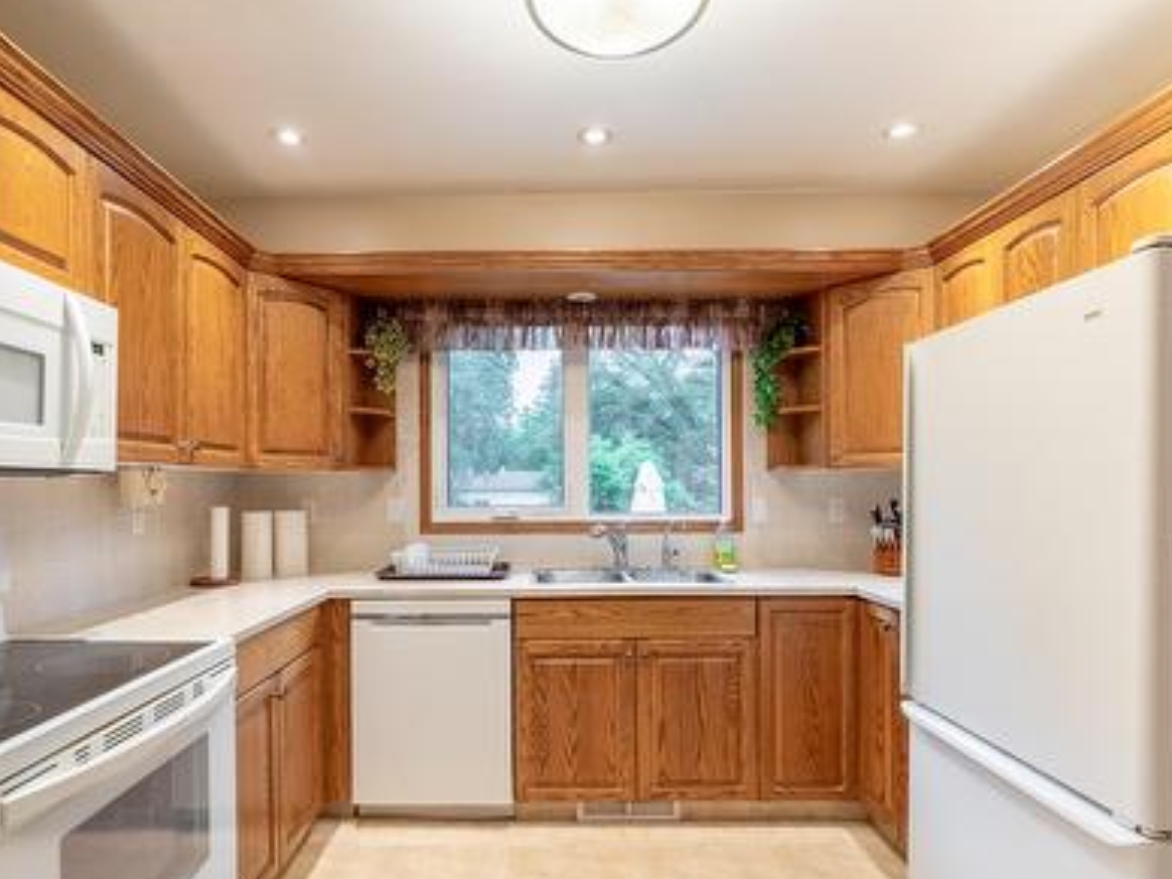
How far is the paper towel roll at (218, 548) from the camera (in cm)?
300.0
